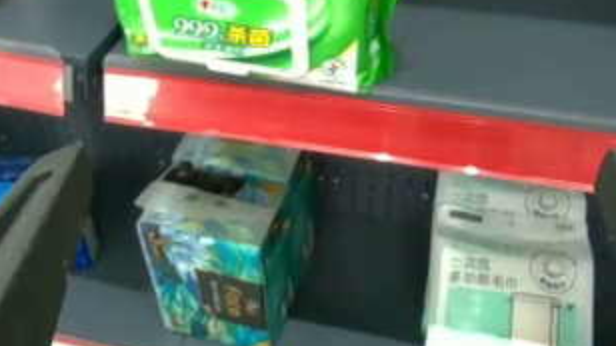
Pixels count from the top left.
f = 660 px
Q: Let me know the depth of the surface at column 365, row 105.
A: ~0.446 metres
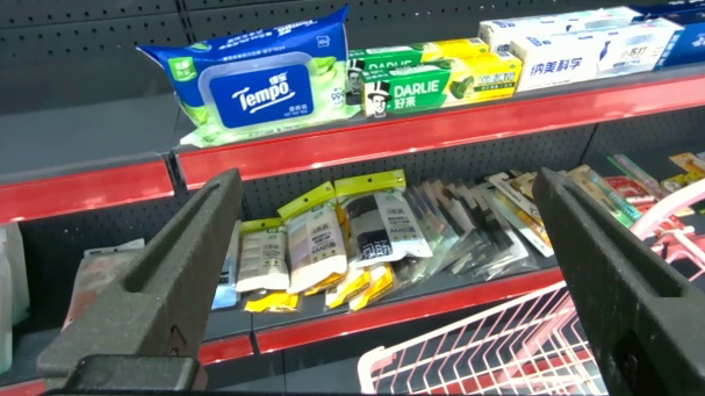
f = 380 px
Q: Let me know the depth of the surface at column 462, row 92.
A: ~0.430 metres
